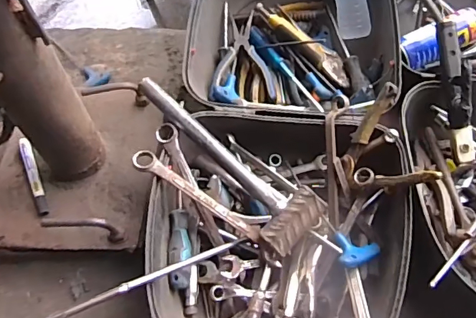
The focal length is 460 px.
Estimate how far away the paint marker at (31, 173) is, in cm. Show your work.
Opposite edges: (22, 137), (44, 217)
Physical span parallel to the image plane ≈ 12.9 cm
Apparent span = sqrt((44 - 22)^2 + (217 - 137)^2) = 83 px
Distance from the camera = focal length * physical span / apparent span = 460 * 12.9 / 83 = 71.5 cm
